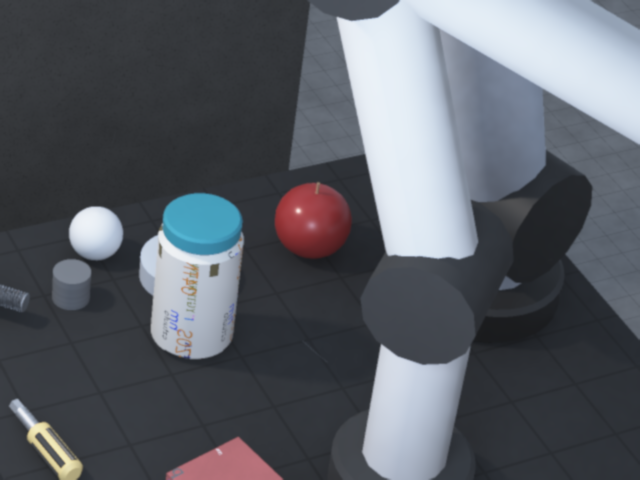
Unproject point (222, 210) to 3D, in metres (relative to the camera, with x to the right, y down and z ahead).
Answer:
(-0.073, -0.022, 1.542)

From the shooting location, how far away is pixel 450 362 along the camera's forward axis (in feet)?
4.579

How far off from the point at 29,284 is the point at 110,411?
6.09 inches

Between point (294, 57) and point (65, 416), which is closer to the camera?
point (65, 416)

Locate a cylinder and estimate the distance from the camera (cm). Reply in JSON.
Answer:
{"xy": [71, 284], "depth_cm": 160.0}

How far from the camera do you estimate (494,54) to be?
1.256 meters

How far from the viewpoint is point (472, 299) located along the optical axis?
1336 millimetres

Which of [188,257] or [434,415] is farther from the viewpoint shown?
[188,257]

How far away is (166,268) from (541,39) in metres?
0.413

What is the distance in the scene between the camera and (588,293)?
1.704 metres

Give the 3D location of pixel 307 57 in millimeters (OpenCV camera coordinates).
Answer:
(-19, -283, 3213)

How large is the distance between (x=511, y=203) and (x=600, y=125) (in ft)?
5.336

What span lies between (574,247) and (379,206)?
161.5 centimetres

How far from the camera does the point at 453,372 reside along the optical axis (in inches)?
55.30

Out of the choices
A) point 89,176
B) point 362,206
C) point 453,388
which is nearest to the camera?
point 453,388

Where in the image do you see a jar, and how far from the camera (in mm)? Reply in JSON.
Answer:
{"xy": [197, 276], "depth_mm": 1529}

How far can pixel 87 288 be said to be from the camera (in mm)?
1613

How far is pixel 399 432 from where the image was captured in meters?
1.435

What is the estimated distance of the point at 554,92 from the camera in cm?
126.8
